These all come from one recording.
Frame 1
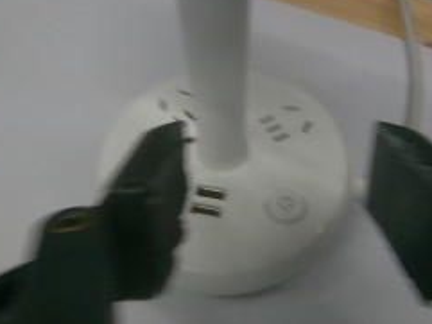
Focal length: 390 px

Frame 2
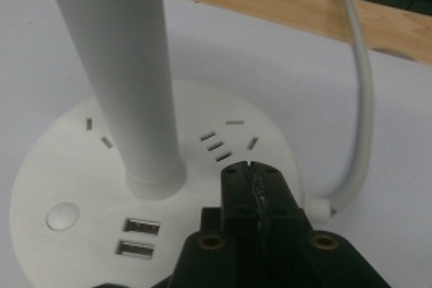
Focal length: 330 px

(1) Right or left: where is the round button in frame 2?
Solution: left
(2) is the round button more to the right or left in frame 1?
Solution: right
